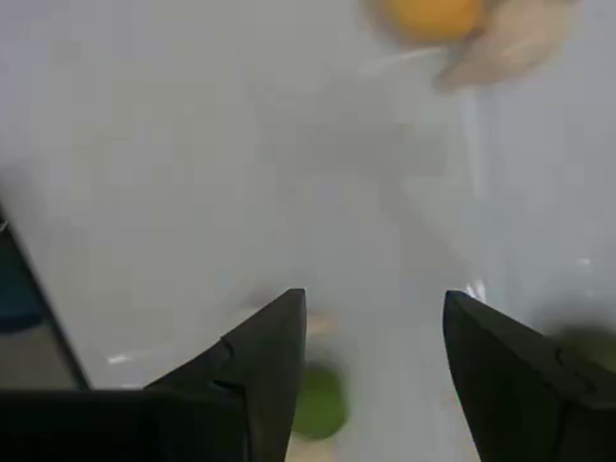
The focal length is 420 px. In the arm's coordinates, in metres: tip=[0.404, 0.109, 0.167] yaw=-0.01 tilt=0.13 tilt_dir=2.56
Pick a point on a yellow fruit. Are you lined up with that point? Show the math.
Yellow fruit: pixel (430, 19)
Going straight down, the gripper lands at: (384, 188)
Error right in the picture ~ 0.019 m
Error up in the picture ~ 0.089 m
Picture right, in the arm's axes = (cos(yaw), sin(yaw)) = (cos(-0.01), sin(-0.01)) = (1.000, -0.010)
Picture up, in the arm's axes = (-sin(yaw), cos(yaw)) = (0.010, 1.000)
Move = error right * picture right + error up * picture up = 0.019 * (1.000, -0.010) + 0.089 * (0.010, 1.000) = (0.020, 0.089) m
Goal = tip + move = (0.404, 0.109) + (0.020, 0.089) = (0.424, 0.198) m
Distance to move = sqrt(0.020**2 + 0.089**2) = 0.091 m
Lined up (within 0.02 m)? 0.091 >= 0.02, so no
